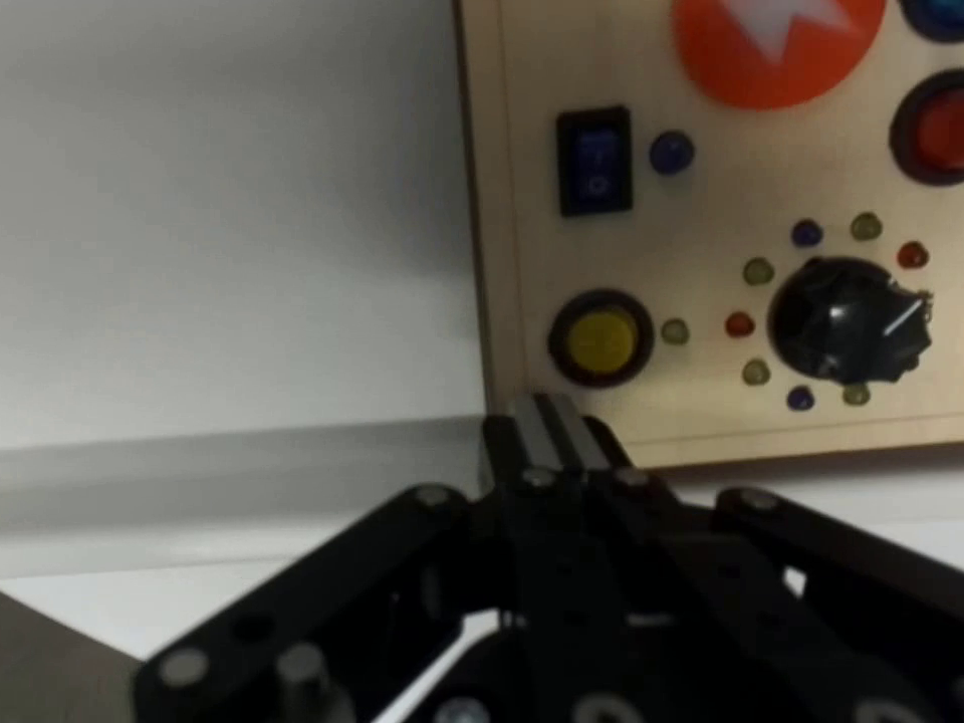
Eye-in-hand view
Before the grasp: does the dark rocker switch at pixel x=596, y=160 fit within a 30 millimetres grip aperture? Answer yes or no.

Yes

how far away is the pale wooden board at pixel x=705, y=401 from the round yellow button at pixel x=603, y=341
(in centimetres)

I'd say 2.9 centimetres.

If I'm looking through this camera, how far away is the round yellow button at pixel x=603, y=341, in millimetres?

I'd estimate 163 millimetres.

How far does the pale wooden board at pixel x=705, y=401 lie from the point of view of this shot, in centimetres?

I'd estimate 16.9 centimetres.

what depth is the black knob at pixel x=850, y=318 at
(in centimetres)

Roughly 15.1 centimetres from the viewpoint.

